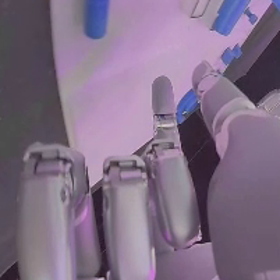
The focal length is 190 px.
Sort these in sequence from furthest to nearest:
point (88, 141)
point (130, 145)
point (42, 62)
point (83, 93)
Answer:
point (130, 145)
point (88, 141)
point (83, 93)
point (42, 62)

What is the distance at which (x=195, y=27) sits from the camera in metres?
0.188

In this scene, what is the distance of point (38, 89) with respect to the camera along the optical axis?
13.0 centimetres

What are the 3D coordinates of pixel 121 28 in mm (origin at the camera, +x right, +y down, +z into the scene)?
(-16, -65, 133)

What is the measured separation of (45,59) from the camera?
0.116 meters

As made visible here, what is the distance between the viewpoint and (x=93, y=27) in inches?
4.06

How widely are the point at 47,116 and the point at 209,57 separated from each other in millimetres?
239

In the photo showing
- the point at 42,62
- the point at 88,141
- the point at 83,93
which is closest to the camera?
the point at 42,62

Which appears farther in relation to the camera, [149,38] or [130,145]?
[130,145]

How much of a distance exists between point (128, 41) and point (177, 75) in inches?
4.99

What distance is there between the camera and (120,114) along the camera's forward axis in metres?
0.230

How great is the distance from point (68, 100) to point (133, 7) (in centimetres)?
7.7

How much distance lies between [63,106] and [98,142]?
0.292 ft

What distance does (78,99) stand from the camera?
161mm

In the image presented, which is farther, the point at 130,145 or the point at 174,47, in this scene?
the point at 130,145

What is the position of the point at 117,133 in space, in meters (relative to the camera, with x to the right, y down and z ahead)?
(-0.030, -0.007, 0.260)

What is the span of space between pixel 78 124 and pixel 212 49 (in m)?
0.207

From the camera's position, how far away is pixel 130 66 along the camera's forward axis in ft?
0.570

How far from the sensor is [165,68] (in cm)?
21.9

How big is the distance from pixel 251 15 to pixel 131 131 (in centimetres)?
22.6

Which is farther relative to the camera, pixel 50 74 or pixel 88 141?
pixel 88 141

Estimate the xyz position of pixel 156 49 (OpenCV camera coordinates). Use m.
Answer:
(0.014, -0.071, 0.179)

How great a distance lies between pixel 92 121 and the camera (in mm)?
199
